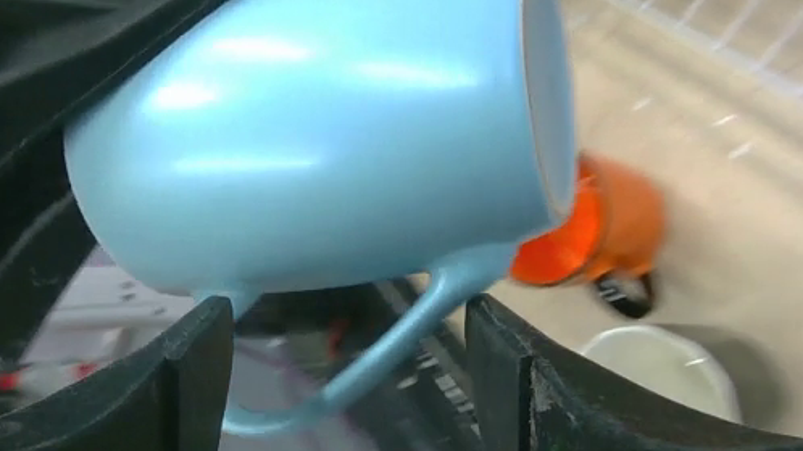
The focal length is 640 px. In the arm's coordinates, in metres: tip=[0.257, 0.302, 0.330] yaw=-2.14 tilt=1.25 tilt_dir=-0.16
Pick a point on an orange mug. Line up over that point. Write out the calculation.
Orange mug: at (608, 240)
Going straight down, the gripper lands at: (798, 320)
Offset right in the image: about -0.064 m
Offset up in the image: about 0.044 m
Image right, in the arm's axes = (cos(yaw), sin(yaw)) = (cos(-2.14), sin(-2.14)) = (-0.539, -0.842)
Image up, in the arm's axes = (-sin(yaw), cos(yaw)) = (0.842, -0.539)
Move = offset right * image right + offset up * image up = -0.064 * (-0.539, -0.842) + 0.044 * (0.842, -0.539) = (0.072, 0.030) m
Target = tip + move = (0.257, 0.302) + (0.072, 0.030) = (0.329, 0.332) m
Distance to move = sqrt(0.072^2 + 0.030^2) = 0.078 m
Lined up to begin with (within 0.02 m)? 0.078 >= 0.02, so no
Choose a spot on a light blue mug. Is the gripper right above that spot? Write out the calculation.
Light blue mug: at (361, 123)
Going straight down, the gripper lands at: (798, 320)
Offset right in the image: about 0.031 m, after correcting for the viewing angle (in raw pixels, the point is left of the landing spot)
Offset up in the image: about 0.031 m
Image right, in the arm's axes = (cos(yaw), sin(yaw)) = (cos(-2.14), sin(-2.14)) = (-0.539, -0.842)
Image up, in the arm's axes = (-sin(yaw), cos(yaw)) = (0.842, -0.539)
Move = offset right * image right + offset up * image up = 0.031 * (-0.539, -0.842) + 0.031 * (0.842, -0.539) = (0.009, -0.043) m
Target = tip + move = (0.257, 0.302) + (0.009, -0.043) = (0.266, 0.259) m
Distance to move = sqrt(0.009^2 + (-0.043)^2) = 0.044 m
Lined up (within 0.02 m)? 0.044 >= 0.02, so no
